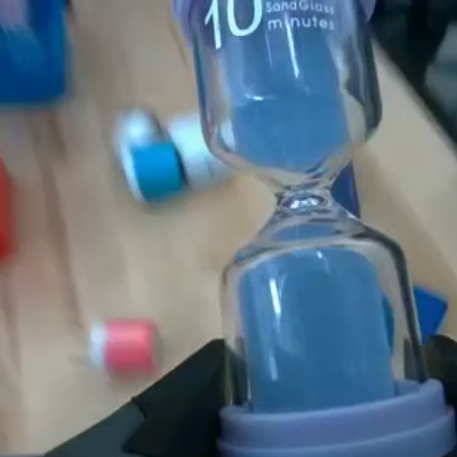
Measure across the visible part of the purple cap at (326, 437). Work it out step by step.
True span ≈ 3.8 cm
Edge pixels: (221, 453), (452, 419)
Span in the image = sqrt((452 - 221)^2 + (453 - 419)^2) = 233 px
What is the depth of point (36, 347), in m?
0.310
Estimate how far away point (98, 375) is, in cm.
30.1
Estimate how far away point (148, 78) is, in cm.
43.7
